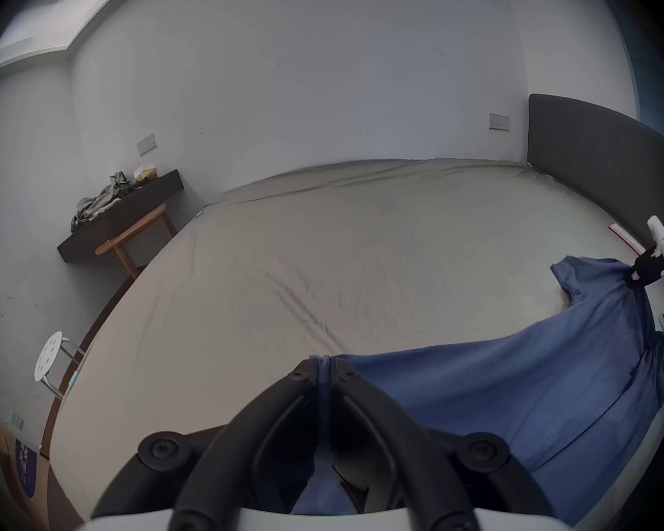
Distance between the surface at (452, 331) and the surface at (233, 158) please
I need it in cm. 128.7 cm
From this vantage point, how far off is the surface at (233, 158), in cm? 106.9 cm
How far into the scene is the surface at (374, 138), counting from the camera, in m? 1.028 m
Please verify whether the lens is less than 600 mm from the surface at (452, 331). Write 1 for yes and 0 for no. 1
